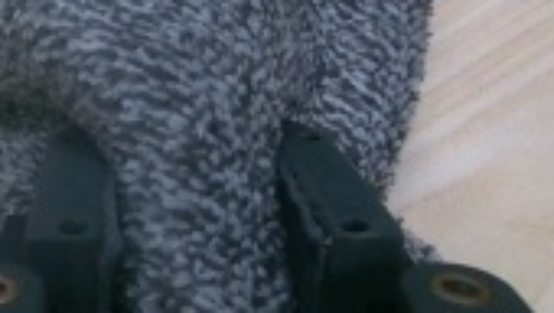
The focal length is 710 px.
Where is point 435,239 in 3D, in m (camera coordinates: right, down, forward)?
(0.028, 0.015, 0.140)

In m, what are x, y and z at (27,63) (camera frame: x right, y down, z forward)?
(-0.029, -0.011, 0.080)

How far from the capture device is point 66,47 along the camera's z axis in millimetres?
76

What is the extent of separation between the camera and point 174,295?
0.221 ft

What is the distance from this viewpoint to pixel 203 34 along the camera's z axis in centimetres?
8.0

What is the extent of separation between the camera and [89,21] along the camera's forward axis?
0.251 feet

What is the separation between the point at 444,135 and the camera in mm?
151

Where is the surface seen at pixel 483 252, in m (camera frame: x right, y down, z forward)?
(0.037, 0.018, 0.142)

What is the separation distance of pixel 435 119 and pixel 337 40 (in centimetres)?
5.2

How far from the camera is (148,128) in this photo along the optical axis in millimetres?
73

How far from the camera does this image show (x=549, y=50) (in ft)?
0.553

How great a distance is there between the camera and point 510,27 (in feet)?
0.555

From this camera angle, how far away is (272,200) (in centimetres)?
7.9

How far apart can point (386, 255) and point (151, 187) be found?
0.92 inches

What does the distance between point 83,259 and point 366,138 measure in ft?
0.168

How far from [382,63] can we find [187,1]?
3.9 cm

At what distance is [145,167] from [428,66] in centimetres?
9.9

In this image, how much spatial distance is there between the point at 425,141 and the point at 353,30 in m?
0.047
